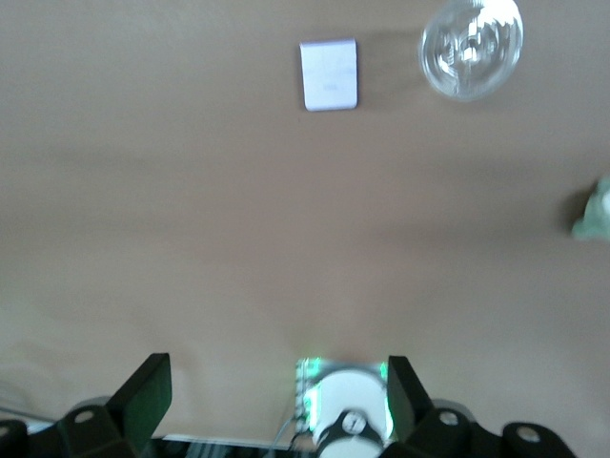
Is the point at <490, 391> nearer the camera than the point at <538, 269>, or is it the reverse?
The point at <538, 269> is closest.
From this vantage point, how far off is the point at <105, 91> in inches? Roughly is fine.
Somewhere near 22 inches.
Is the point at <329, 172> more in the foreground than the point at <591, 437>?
Yes
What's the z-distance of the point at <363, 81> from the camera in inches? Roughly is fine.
21 inches from the camera.
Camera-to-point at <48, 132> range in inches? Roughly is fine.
Close to 23 inches.
